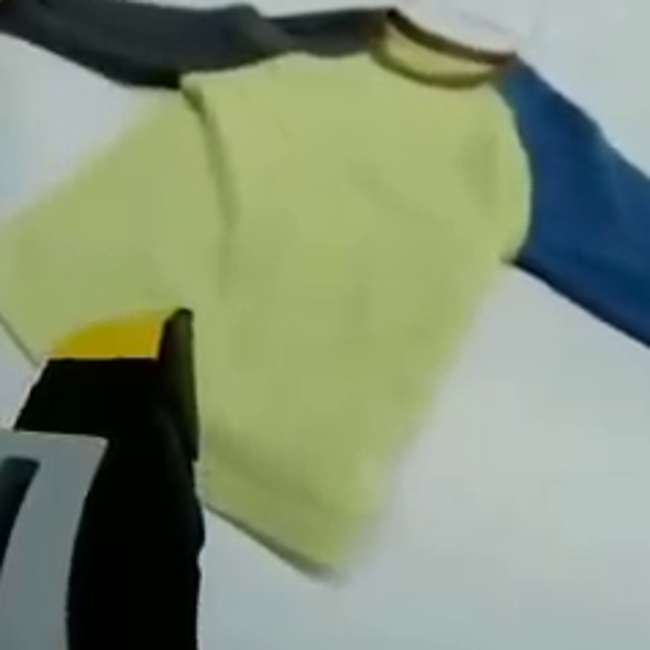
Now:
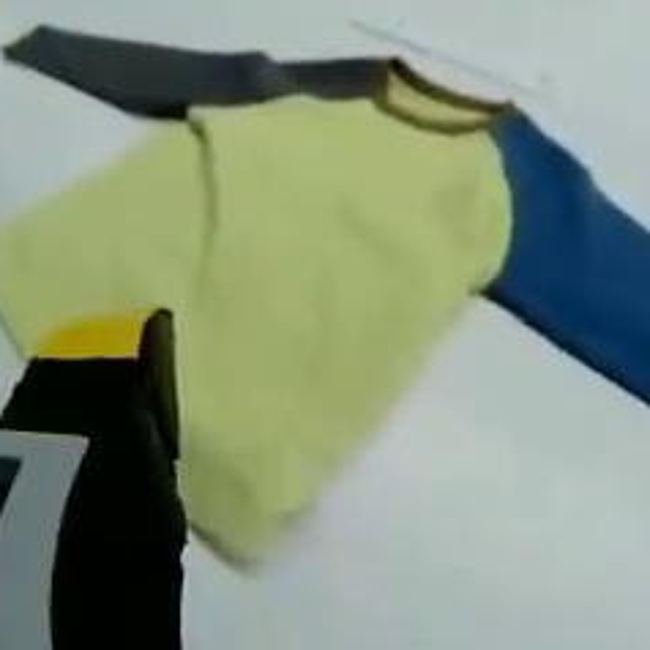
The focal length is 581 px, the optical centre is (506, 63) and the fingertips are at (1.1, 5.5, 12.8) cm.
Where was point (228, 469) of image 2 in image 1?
[279, 469]
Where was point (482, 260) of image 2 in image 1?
[507, 226]
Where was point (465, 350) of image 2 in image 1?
[500, 324]
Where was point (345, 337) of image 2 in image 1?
[378, 317]
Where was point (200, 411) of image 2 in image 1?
[227, 408]
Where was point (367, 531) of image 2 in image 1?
[429, 527]
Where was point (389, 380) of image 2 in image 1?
[429, 361]
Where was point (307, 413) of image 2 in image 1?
[350, 402]
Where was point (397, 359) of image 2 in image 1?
[434, 337]
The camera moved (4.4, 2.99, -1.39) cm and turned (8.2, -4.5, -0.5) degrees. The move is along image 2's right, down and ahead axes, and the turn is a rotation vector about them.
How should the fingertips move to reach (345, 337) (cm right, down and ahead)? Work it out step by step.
In image 1: (378, 317)
Lens distortion: too large to triangulate
Depth ≈ 29.1 cm
Right of the camera ≈ -9.0 cm
Down from the camera ≈ 15.4 cm
From the fingertips = (right, down, depth) - fingertips = (-9.0, 15.4, 29.1) - (1.1, 5.5, 12.8) = (-10.1, 9.9, 16.3) cm
If I closed now, would that point be between the fingertips? no
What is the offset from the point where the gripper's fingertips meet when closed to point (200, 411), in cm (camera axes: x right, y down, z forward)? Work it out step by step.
In image 1: (227, 408)
Lens distortion: significant, but it mostly cancels in the depth
Without the rotation = (227, 408) rotated by (-8.2, 4.5, 0.5) degrees = (253, 514)
Shift in y = 514 - 411 = 103 px
Pixels from centre = 514 - 63 = 451 px
Depth = (focal length * move down - pixels from centre * move ahead) / shift = (581 * 2.99 - 451 * (-1.39)) / 103 = (1737.19 - (-626.89)) / 103 = 2364.08 / 103 = 23.0 cm
Right of the camera ≈ -15.9 cm
Down from the camera ≈ 18.0 cm
From the fingertips = (right, down, depth) - fingertips = (-15.9, 18.0, 23.0) - (1.1, 5.5, 12.8) = (-17.0, 12.5, 10.2) cm
If I closed now, would that point be between the fingertips? no
